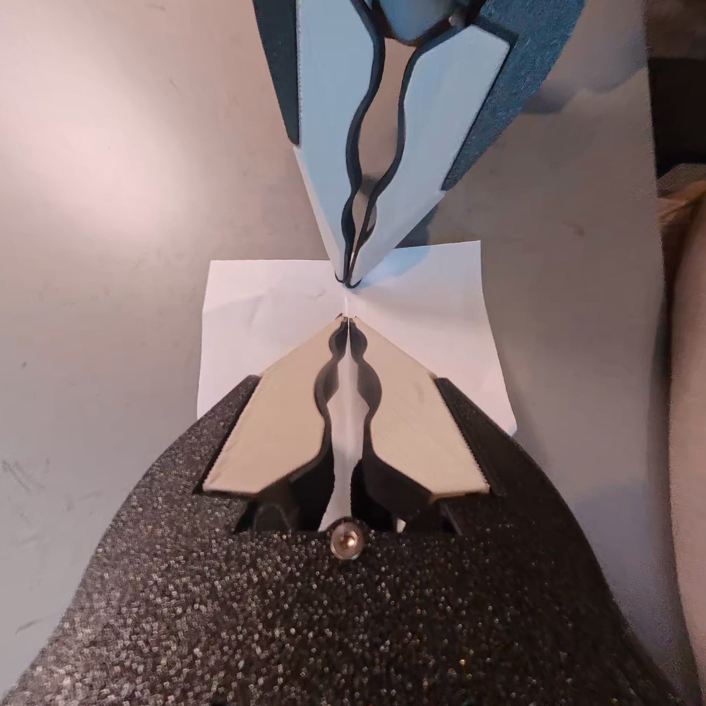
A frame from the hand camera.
How far is it from the surface at (385, 109) over to the surface at (538, 460) (centimeters)? Format: JSON
Answer:
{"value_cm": 22.1}
how far between the surface at (378, 132) and the surface at (31, 88)
[centimeters] Format: JSON
Answer:
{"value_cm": 20.4}
nearer the camera? the surface at (63, 499) or the surface at (385, 109)
Format: JSON
Answer:
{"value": "surface at (63, 499)"}
